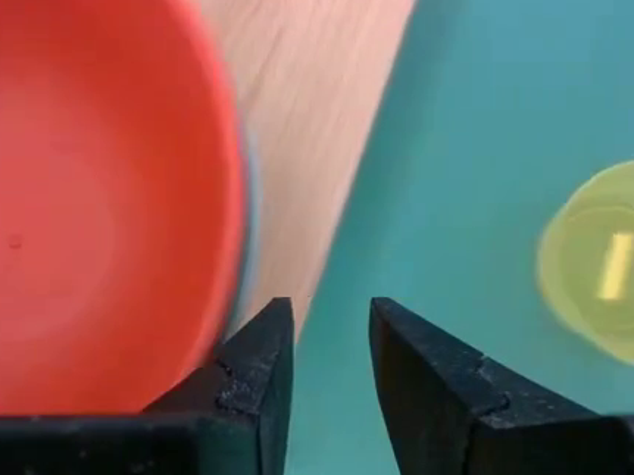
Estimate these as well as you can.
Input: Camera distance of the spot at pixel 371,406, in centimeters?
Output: I'd say 31.4 cm.
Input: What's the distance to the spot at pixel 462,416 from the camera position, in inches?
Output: Somewhere near 2.5 in.
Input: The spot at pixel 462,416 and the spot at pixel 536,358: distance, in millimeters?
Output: Somewhere around 285 mm.
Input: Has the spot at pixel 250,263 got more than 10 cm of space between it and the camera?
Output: Yep
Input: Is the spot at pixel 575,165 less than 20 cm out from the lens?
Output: Nope
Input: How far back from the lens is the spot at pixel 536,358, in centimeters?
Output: 31.6 cm.
